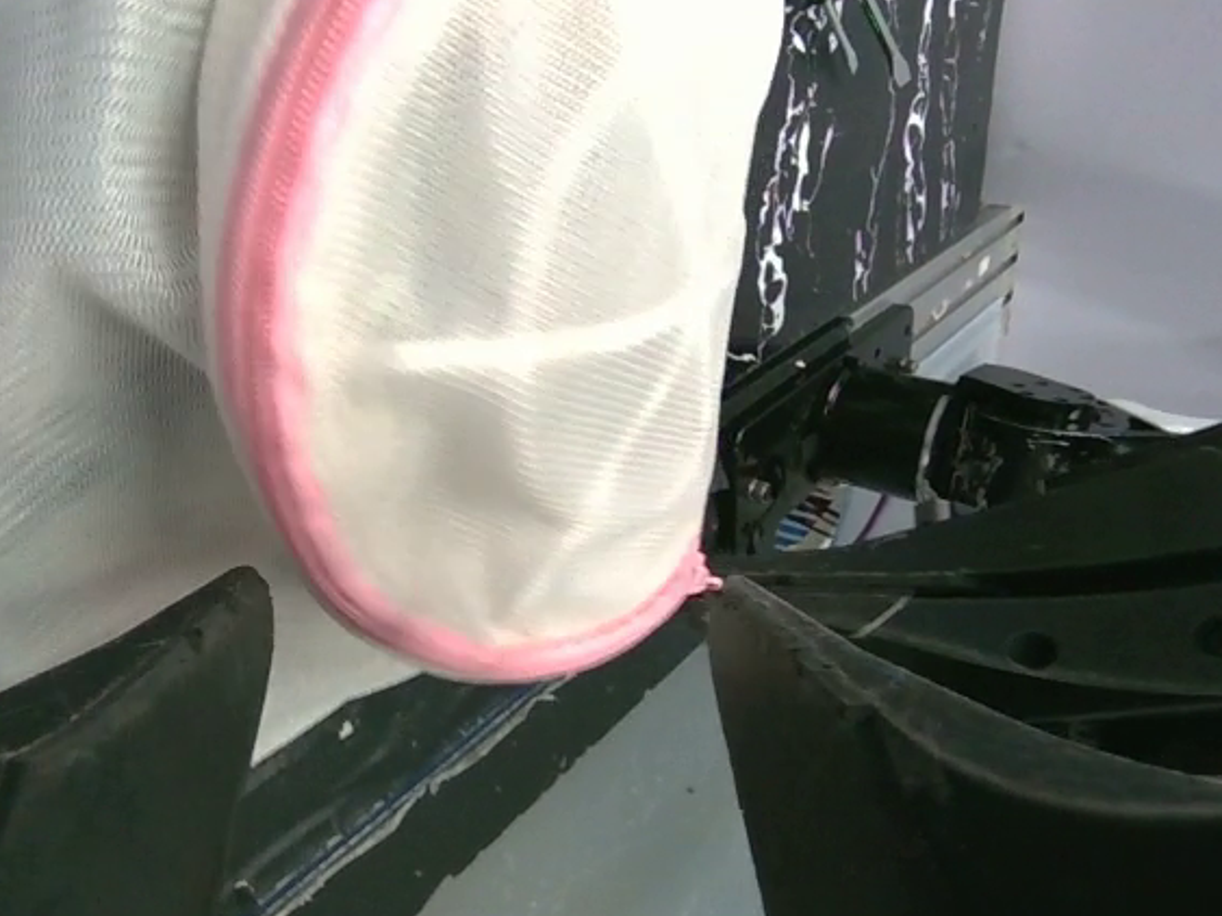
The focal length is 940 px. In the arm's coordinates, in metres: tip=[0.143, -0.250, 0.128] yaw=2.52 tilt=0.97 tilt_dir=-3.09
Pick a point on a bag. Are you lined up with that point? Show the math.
Bag: pixel (239, 255)
Spot straight below the gripper: (468, 575)
Offset right in the image ≈ -0.036 m
Offset up in the image ≈ 0.053 m
Image right, in the arm's axes = (cos(yaw), sin(yaw)) = (cos(2.52), sin(2.52)) = (-0.813, 0.582)
Image up, in the arm's axes = (-sin(yaw), cos(yaw)) = (-0.582, -0.813)
Move = offset right * image right + offset up * image up = -0.036 * (-0.813, 0.582) + 0.053 * (-0.582, -0.813) = (-0.002, -0.064) m
Goal = tip + move = (0.143, -0.250) + (-0.002, -0.064) = (0.141, -0.314) m
Length of the move = sqrt((-0.002)^2 + (-0.064)^2) = 0.064 m
Lined up (within 0.02 m)? 0.064 >= 0.02, so no
